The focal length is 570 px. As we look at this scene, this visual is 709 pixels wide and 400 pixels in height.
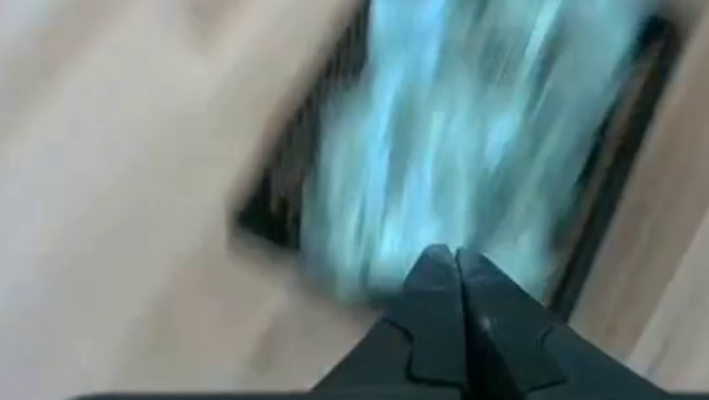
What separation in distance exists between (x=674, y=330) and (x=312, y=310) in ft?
0.49

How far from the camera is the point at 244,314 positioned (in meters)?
0.22

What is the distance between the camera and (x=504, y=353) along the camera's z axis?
2.77 inches

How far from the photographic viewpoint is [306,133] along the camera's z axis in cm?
18.8

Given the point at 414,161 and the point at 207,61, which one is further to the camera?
the point at 207,61

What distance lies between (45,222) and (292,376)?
110mm

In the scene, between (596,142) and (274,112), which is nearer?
(596,142)

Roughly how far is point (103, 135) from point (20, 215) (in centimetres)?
4.2

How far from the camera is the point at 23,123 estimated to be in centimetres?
23.1

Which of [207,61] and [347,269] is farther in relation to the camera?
[207,61]

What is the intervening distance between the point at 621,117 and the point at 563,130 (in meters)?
0.03

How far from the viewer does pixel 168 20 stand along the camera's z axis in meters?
0.24

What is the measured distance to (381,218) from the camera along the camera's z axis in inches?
7.11

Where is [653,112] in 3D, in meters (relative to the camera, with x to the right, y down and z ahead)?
(0.107, -0.031, 0.195)

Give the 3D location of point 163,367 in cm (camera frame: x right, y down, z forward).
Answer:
(-7.0, 6.2, 22.0)

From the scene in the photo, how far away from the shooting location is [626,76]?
195 mm

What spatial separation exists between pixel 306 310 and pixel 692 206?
0.556 feet

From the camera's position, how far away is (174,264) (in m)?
0.23

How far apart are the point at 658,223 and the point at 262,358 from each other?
0.17 meters

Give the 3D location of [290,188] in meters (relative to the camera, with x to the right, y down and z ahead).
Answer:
(-0.020, -0.004, 0.186)

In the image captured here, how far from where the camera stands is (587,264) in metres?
0.19
